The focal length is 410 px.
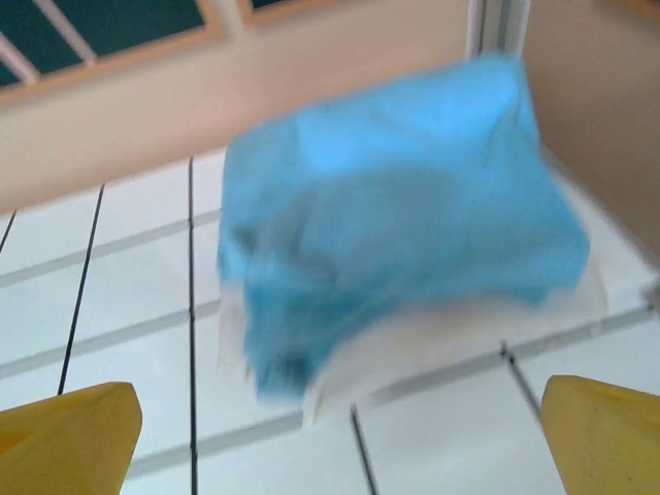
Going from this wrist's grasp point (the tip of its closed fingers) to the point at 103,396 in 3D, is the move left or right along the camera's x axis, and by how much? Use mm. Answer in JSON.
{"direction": "left", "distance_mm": 48}

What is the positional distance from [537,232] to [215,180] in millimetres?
300

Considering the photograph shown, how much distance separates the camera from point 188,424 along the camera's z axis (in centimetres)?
25.7

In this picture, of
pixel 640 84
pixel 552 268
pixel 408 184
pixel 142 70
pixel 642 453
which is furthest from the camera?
pixel 142 70

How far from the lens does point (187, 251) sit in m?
0.351

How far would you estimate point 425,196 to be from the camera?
0.244 meters

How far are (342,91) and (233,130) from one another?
0.406 feet

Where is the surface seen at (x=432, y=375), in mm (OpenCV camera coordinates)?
(63, 76, 248)

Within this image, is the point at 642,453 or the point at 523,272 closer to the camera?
the point at 642,453

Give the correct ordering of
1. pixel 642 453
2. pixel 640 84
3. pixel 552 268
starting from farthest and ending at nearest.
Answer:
pixel 640 84, pixel 552 268, pixel 642 453

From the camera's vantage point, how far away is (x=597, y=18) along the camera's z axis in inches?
11.98

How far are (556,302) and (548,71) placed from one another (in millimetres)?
248

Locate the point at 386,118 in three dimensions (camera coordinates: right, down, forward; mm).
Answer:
(37, -87, 264)

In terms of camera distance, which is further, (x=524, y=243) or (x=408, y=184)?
(x=408, y=184)

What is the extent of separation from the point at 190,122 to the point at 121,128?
0.222 ft

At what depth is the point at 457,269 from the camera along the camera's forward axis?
0.694 ft

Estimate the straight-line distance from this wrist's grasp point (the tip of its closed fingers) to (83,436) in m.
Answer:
0.051

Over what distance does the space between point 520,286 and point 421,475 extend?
114 mm

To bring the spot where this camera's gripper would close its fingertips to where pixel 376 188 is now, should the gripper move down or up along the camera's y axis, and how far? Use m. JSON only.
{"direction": "up", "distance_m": 0.074}

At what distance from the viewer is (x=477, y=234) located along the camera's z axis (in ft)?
0.731

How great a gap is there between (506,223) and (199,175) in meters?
0.306

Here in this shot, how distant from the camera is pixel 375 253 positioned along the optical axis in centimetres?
22.0

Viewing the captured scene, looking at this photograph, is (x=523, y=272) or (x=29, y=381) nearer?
(x=523, y=272)

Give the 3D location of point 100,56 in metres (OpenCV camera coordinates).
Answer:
(-0.204, -0.174, 0.359)

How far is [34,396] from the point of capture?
11.45 inches

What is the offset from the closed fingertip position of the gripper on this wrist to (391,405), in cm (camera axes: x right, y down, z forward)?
(3.5, 5.7, 14.8)

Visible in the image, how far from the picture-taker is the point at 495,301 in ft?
0.703
